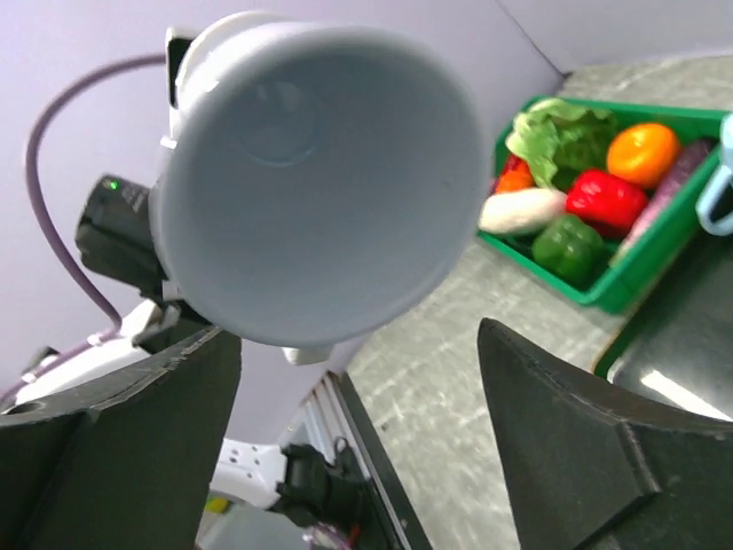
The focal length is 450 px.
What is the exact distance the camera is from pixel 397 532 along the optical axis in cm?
57.5

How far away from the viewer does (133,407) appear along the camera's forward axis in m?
0.085

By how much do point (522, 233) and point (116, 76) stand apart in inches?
23.77

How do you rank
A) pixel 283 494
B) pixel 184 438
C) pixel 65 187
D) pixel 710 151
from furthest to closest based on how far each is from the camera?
pixel 65 187
pixel 283 494
pixel 710 151
pixel 184 438

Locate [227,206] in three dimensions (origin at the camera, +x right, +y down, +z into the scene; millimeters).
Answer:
(-37, -16, 112)

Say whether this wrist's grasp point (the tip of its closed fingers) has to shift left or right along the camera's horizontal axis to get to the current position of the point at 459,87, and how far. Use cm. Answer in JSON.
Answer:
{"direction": "right", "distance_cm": 2.5}

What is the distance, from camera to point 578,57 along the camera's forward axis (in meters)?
0.777

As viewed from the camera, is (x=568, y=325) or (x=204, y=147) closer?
(x=204, y=147)

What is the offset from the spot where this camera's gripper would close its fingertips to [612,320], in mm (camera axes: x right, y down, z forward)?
(273, 35, 356)

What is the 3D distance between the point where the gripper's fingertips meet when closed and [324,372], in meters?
0.795

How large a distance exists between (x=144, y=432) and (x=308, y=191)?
0.234 ft

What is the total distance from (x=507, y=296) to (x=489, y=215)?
12.1 cm

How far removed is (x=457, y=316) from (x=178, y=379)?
2.067ft

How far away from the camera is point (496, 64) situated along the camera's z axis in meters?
0.796

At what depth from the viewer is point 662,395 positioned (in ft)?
1.382

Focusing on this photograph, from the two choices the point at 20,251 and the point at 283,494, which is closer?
the point at 283,494

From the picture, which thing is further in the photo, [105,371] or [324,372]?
[324,372]

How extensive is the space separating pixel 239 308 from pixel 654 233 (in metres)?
0.464

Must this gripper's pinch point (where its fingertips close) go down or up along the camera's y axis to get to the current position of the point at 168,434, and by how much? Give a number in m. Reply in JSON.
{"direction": "down", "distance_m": 0.017}

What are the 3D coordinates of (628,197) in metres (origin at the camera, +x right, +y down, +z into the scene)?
(0.288, -0.085, 0.508)

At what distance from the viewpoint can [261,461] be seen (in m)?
0.561

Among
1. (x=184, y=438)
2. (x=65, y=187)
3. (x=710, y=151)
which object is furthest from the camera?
(x=65, y=187)

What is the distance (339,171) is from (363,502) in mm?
620

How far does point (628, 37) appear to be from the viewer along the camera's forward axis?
0.664m

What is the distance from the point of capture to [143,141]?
25.94 inches

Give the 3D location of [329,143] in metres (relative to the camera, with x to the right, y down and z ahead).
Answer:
(-0.012, -0.035, 0.123)

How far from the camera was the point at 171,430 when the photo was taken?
10.0cm
